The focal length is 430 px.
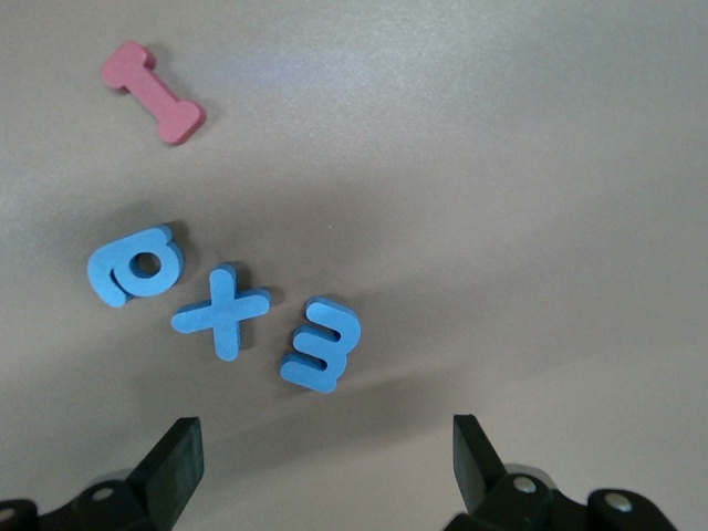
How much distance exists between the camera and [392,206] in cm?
16.6

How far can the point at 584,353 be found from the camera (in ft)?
0.63

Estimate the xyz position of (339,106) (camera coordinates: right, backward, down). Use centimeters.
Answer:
(-0.6, -15.5, -5.8)

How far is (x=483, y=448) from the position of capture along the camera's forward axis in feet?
0.40

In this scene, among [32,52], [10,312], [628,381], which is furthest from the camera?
[628,381]

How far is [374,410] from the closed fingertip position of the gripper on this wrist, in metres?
0.03

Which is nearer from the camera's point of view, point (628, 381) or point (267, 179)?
point (267, 179)

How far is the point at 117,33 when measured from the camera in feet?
0.47

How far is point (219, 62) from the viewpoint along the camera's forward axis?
0.15 m

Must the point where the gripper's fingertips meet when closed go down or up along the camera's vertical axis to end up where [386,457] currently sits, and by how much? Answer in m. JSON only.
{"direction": "down", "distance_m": 0.029}

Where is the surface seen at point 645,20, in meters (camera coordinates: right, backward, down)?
(0.105, -0.155, -0.090)

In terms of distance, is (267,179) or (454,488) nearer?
(267,179)

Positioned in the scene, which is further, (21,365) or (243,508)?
(243,508)

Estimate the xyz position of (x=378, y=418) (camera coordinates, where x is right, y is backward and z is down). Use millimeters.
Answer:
(10, -192, 68)

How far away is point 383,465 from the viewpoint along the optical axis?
0.20 meters

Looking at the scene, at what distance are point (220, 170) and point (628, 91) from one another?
0.16 meters

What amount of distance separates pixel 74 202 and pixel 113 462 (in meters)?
0.11

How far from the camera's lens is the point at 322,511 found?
204 mm

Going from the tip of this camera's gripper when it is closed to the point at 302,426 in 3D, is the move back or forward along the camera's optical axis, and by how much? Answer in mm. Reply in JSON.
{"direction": "forward", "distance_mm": 26}

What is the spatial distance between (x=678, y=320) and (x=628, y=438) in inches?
2.49

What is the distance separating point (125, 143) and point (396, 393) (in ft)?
0.48

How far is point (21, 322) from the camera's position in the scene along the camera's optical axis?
0.17 meters

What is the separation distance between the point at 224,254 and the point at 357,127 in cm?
7.0

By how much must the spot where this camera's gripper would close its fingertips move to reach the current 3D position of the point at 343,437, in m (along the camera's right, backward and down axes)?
(0.005, -0.029, 0.017)

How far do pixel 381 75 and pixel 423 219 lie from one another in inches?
2.17

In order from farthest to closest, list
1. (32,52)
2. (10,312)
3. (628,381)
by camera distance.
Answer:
1. (628,381)
2. (10,312)
3. (32,52)

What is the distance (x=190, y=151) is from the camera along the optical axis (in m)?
0.15
